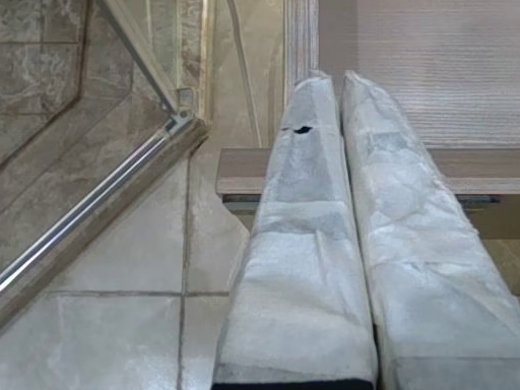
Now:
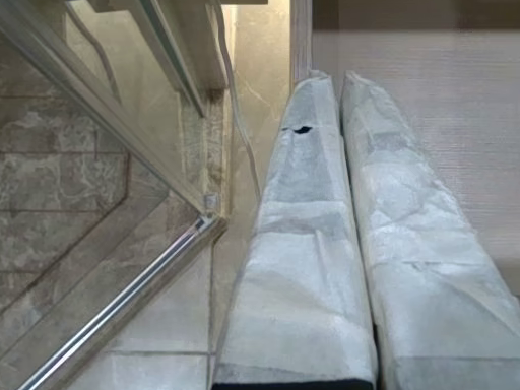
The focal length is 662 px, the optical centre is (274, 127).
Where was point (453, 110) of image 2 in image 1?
out of view
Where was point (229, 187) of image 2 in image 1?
[209, 84]
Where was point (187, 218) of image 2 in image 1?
[155, 119]
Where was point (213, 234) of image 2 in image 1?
[189, 141]
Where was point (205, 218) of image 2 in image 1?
[178, 118]
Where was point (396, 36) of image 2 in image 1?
out of view
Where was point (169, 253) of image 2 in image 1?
[131, 163]
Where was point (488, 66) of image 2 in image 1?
out of view
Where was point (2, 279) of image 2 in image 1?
out of view
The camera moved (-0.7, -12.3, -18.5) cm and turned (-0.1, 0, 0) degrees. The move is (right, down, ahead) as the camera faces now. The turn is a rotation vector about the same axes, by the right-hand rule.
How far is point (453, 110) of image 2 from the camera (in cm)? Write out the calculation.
Same point in image 1: out of view, so can't triangulate
Depth ≈ 64.1 cm
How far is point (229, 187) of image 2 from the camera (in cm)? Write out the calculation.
Same point in image 1: (209, 84)
Lens distortion: small
Corrected for the turn = (209, 84) rotated by (0.1, 0, 0) degrees = (209, 83)
Shift in y = 83 - 187 = -104 px
Pixels from centre = 83 - 127 = -44 px
Depth = (focal length × move down - pixels from centre × move ahead) / shift = (662 × (-12.3) - (-44) × (-18.5)) / (-104) = (-8142.6 - 814) / (-104) = -8956.6 / (-104) = 86.1 cm
